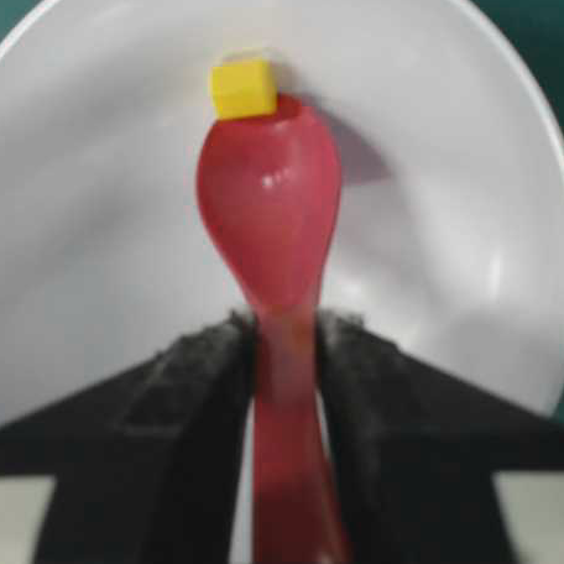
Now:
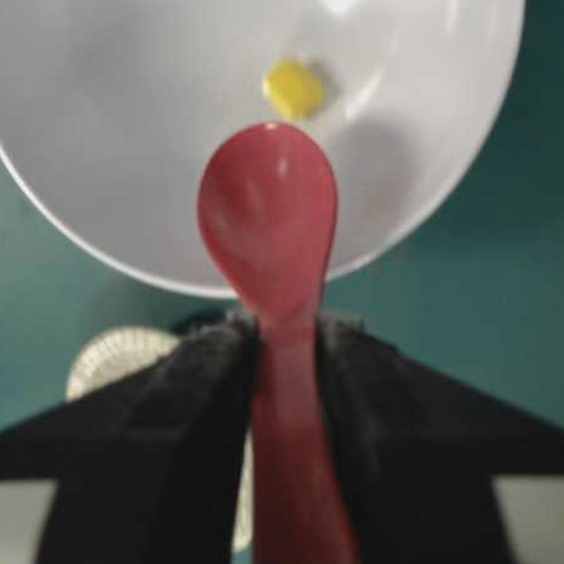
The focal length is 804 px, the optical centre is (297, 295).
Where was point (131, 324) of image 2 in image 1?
out of view
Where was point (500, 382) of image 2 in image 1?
out of view
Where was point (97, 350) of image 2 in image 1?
out of view
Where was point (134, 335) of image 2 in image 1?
out of view
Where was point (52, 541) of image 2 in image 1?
on the gripper
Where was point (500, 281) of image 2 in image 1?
out of view
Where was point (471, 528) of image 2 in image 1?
on the gripper
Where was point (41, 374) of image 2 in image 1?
out of view
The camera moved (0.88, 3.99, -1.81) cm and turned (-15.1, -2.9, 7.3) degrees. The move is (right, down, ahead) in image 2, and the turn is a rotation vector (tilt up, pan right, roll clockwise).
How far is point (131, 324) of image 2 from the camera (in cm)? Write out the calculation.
Same point in image 1: out of view, so can't triangulate
Depth ~ 27.7 cm
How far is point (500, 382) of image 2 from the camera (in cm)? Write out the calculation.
Same point in image 1: out of view, so can't triangulate
Depth ~ 25.4 cm
